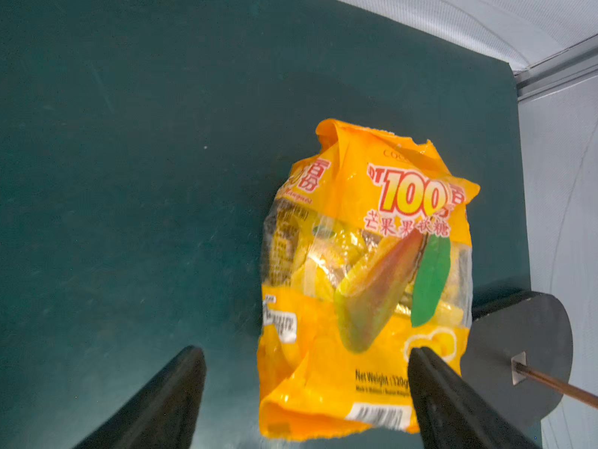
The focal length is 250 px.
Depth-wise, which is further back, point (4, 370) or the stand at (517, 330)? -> The stand at (517, 330)
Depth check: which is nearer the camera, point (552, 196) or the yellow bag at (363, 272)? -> The yellow bag at (363, 272)
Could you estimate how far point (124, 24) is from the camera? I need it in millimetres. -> 146 millimetres
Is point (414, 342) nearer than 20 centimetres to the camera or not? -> Yes
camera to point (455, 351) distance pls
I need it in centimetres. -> 14.9 centimetres
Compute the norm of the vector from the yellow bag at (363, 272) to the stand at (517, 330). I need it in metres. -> 0.236 metres
